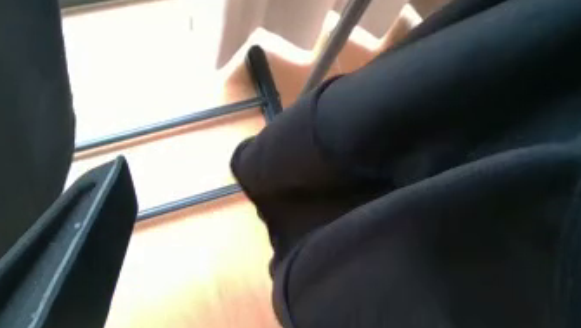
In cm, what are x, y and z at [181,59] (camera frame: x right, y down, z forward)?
(-22.9, -21.7, 121.0)

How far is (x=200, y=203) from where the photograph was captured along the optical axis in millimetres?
1124

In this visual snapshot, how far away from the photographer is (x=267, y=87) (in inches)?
47.30

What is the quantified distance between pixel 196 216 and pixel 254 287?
17.9 cm

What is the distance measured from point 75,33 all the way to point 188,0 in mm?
297

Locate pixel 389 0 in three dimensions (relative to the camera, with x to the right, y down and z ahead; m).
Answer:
(0.187, -0.309, 1.095)

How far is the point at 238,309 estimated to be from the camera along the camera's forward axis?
108.3 cm

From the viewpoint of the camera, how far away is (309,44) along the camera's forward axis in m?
1.121

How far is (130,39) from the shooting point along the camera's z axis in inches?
47.38

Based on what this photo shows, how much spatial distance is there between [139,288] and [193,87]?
42.2cm

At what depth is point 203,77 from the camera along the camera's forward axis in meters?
1.209

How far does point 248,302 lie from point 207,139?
0.338 meters

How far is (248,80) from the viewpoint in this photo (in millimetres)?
1225

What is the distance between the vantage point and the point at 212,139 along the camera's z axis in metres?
1.171

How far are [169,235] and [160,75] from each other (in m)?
0.334

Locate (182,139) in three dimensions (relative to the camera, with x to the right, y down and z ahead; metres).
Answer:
(-0.217, -0.048, 1.158)

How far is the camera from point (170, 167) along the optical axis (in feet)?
3.731
